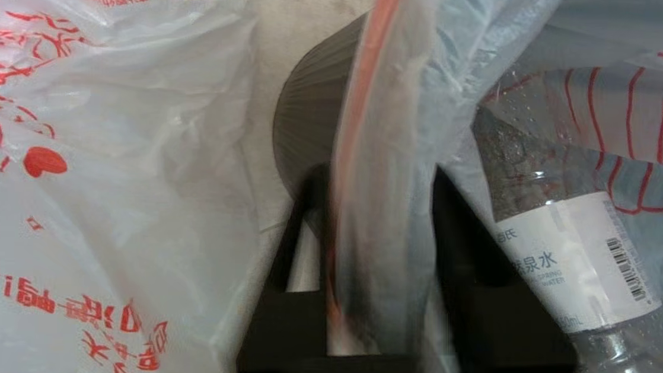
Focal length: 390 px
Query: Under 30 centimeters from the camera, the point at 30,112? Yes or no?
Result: yes
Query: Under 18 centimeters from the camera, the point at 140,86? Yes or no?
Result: no
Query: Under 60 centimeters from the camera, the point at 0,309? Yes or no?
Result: yes
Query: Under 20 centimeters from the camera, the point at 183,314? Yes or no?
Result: no
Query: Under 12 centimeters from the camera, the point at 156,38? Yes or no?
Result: no
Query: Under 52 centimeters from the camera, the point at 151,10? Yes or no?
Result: yes
